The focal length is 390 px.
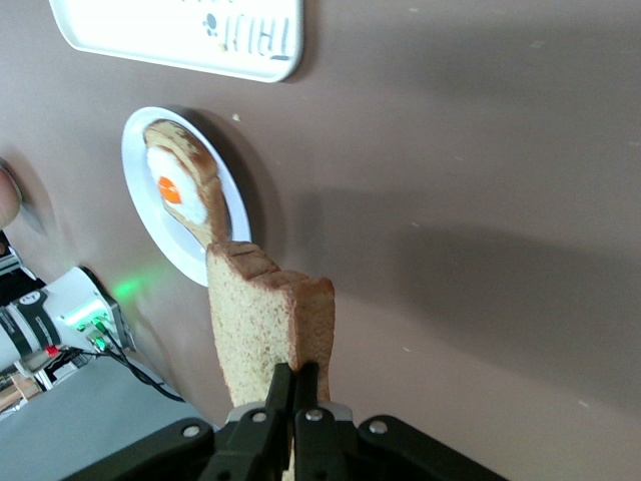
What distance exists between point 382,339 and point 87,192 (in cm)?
59.5

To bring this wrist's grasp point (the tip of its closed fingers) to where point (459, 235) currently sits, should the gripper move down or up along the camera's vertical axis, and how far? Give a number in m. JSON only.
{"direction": "up", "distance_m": 0.064}

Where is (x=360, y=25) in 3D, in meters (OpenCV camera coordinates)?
(0.026, -0.150, 0.266)

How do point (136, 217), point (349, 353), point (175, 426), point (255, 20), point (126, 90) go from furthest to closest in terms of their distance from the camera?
point (136, 217) > point (126, 90) > point (349, 353) > point (255, 20) > point (175, 426)

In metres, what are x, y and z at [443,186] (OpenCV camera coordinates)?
(0.087, -0.040, 0.280)

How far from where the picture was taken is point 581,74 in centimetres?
20.6

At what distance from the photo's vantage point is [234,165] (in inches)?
16.14

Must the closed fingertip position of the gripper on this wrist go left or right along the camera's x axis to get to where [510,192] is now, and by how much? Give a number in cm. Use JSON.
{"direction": "right", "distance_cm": 13.4}

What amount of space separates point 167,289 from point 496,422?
530mm

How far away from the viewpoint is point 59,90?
22.72 inches

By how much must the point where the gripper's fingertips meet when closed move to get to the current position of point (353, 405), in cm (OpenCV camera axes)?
(4.8, 13.9, 30.6)

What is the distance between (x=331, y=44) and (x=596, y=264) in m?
0.234

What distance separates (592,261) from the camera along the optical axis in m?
0.241

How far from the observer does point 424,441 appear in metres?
0.102

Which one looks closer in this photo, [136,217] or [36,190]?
[136,217]

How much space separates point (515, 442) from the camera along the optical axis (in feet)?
1.120

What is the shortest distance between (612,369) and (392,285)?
0.552 ft

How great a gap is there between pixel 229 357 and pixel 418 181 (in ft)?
0.594

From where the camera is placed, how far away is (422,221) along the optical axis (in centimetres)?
30.3

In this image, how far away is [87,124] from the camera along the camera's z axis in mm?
570

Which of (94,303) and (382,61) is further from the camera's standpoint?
(94,303)

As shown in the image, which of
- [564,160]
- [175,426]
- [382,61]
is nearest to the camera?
[175,426]

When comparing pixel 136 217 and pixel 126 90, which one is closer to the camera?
pixel 126 90

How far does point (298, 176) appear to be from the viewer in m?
0.362

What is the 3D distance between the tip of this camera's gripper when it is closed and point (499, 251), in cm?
18.4

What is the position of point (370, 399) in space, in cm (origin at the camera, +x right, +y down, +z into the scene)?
(5.5, 18.1, 44.4)

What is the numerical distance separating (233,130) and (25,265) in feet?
4.381
